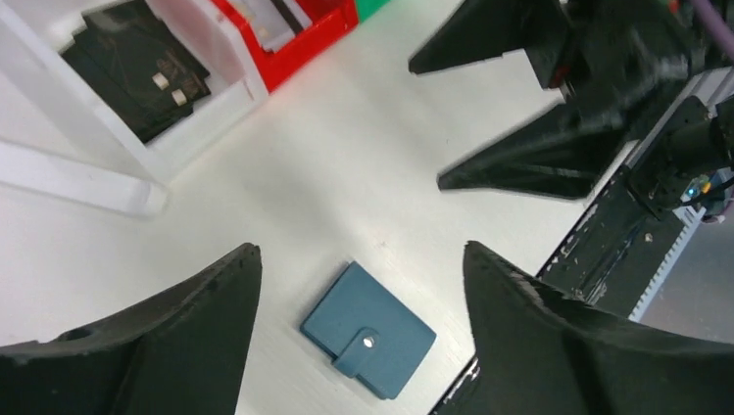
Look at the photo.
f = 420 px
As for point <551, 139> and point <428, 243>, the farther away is point <428, 243>.
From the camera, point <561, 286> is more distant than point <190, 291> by 36.6 cm.
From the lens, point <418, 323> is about 39.3 cm away.
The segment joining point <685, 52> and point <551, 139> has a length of 5.8 cm.
